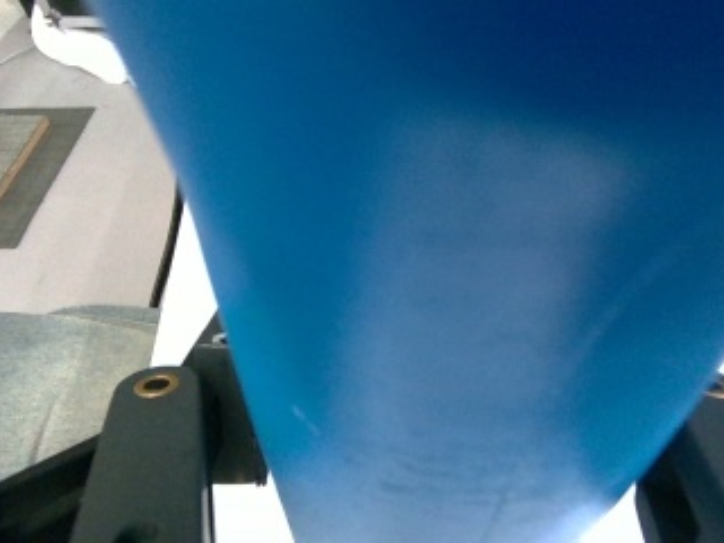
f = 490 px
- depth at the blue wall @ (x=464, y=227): 4.3 centimeters
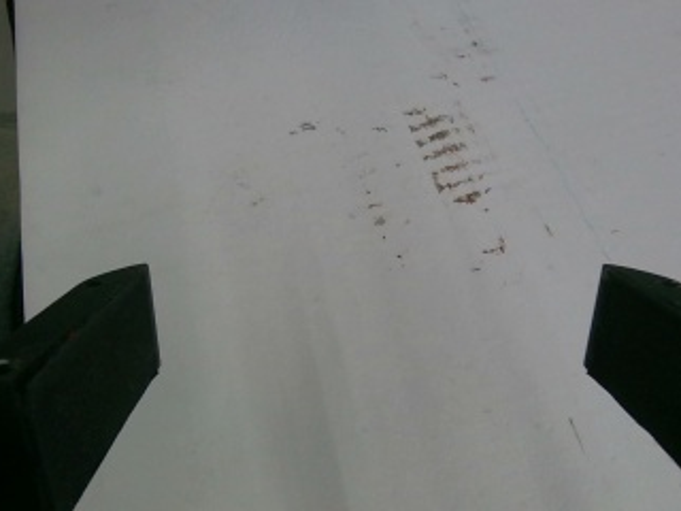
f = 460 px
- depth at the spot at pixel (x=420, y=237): 25.3 centimeters
